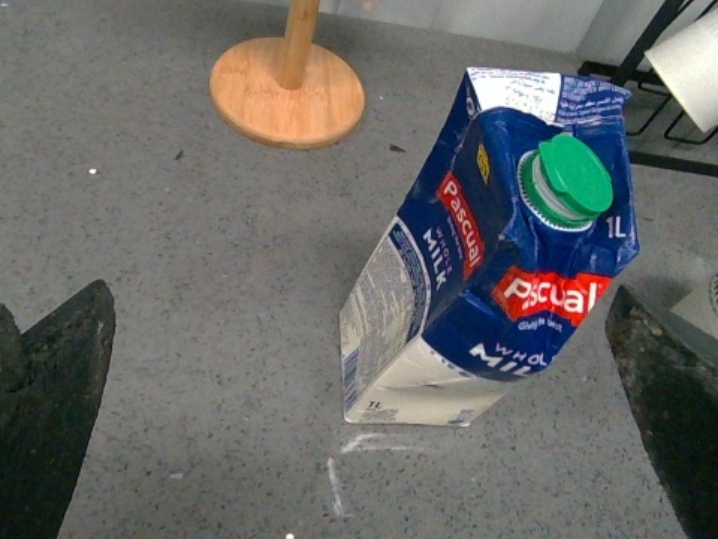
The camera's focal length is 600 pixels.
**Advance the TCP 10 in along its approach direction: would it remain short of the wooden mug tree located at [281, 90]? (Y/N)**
Y

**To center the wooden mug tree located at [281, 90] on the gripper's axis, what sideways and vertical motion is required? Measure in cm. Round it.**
Left 2 cm, down 10 cm

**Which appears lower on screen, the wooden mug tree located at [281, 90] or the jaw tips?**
The jaw tips

